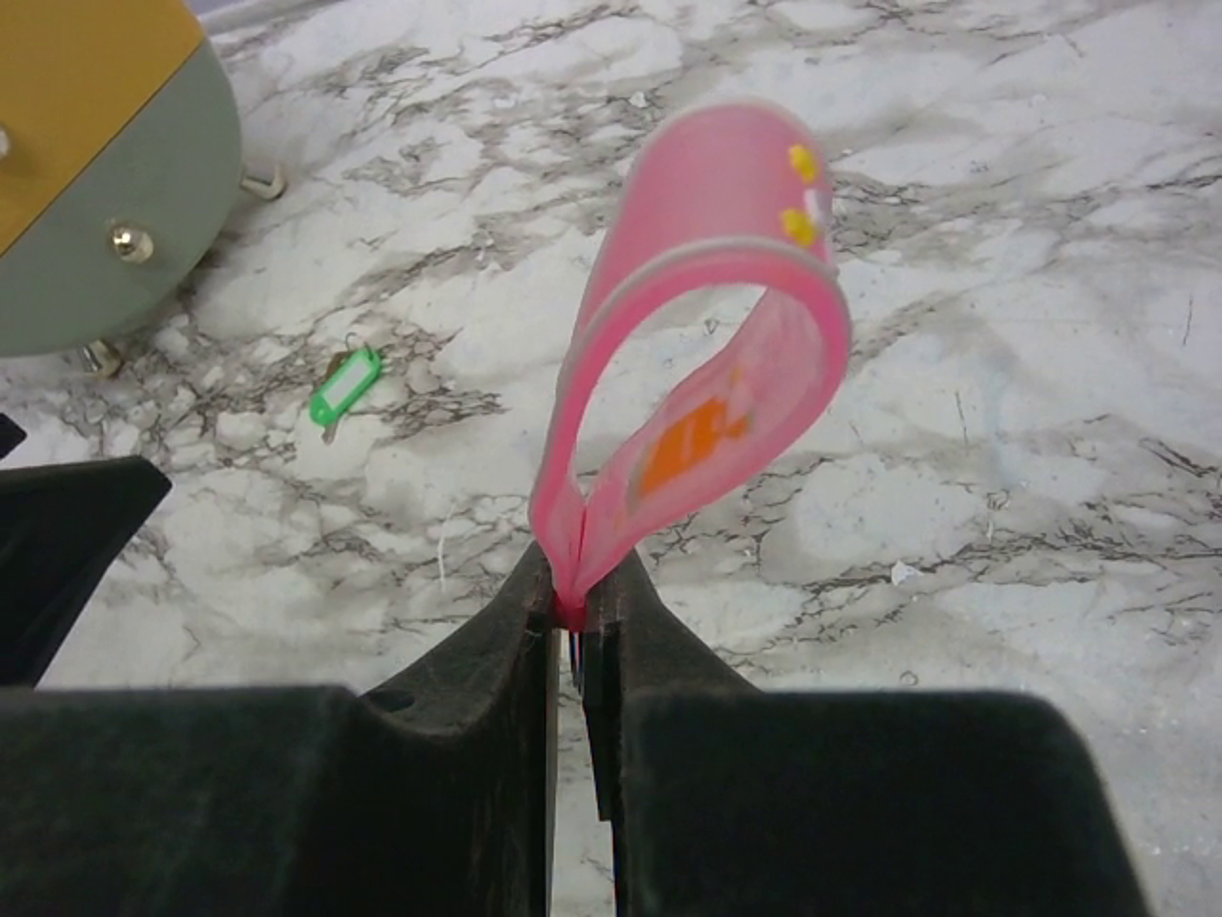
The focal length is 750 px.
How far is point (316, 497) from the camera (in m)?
0.376
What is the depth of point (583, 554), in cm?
12.5
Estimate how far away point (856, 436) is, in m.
0.293
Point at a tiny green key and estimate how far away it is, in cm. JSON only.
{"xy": [358, 373], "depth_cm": 39.1}
